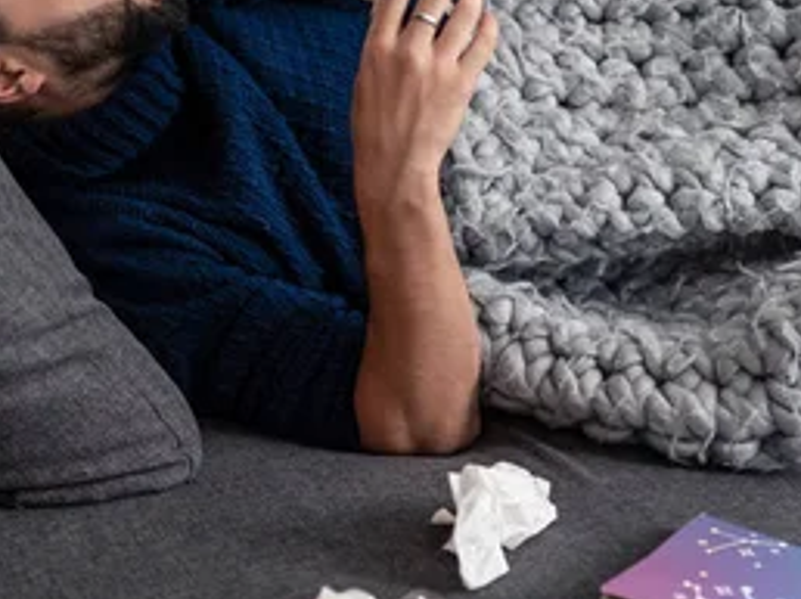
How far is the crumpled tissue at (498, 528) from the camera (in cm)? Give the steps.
Endpoints: (479, 463), (479, 589)
Actual size ≈ 9.2 cm
Size in pixels = 589 - 463 = 126 px
Focal length ≈ 2050 px
Distance = focal length × actual size / size in pixels = 2050 × 9.2 / 126 = 149.7 cm
